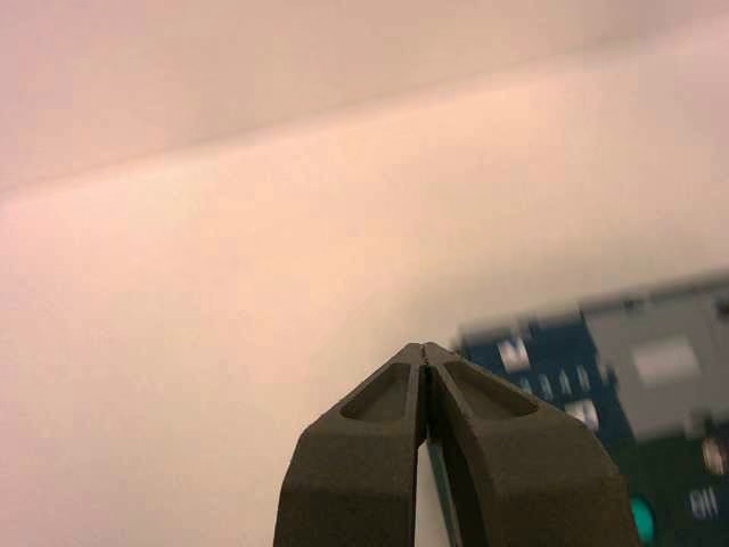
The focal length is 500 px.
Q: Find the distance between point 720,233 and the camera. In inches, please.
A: Approximately 20.4 inches.
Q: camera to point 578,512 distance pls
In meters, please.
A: Looks like 0.068 meters.
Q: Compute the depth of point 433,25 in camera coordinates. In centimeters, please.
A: The depth is 57.1 centimeters.
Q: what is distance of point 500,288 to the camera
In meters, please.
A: Around 0.505 meters.
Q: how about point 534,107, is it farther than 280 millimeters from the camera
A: yes
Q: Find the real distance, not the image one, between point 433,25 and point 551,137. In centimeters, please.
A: That's roughly 19.6 centimeters.
